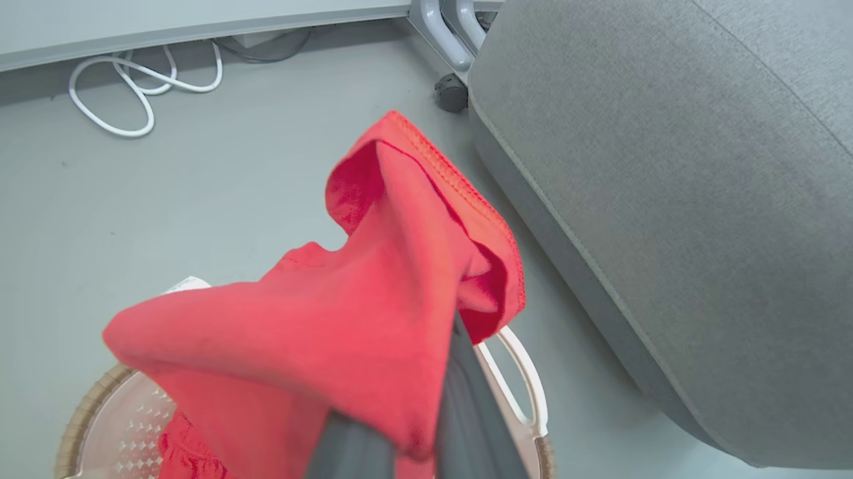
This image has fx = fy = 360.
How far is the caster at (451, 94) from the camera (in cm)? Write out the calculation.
True size ≈ 6.3 cm
Endpoints: (451, 74), (451, 112)
Size in pixels = 112 − 74 = 38 px
Distance = focal length × true size / size in pixels = 360 × 6.3 / 38 = 59.7 cm
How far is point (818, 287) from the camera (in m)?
0.24
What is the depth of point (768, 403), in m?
0.29
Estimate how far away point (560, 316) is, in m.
0.51
